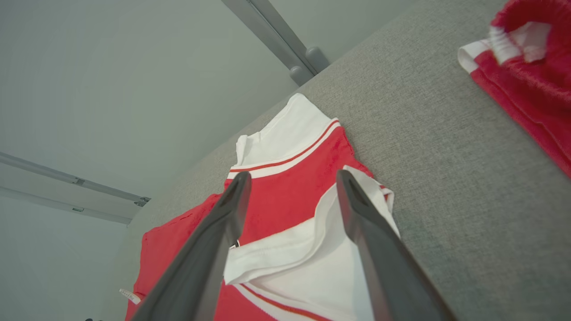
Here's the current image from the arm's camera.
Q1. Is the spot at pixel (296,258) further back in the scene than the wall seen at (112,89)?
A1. no

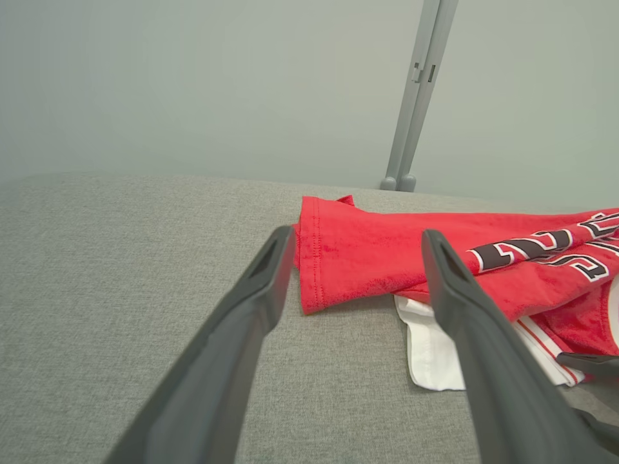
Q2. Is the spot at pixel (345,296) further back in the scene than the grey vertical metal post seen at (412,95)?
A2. no

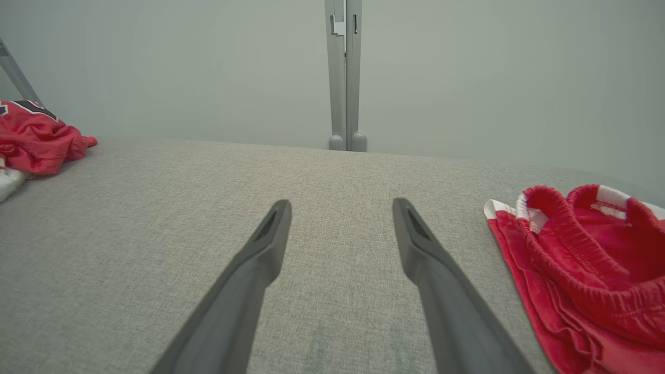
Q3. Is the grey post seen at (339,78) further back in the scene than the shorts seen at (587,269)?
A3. yes

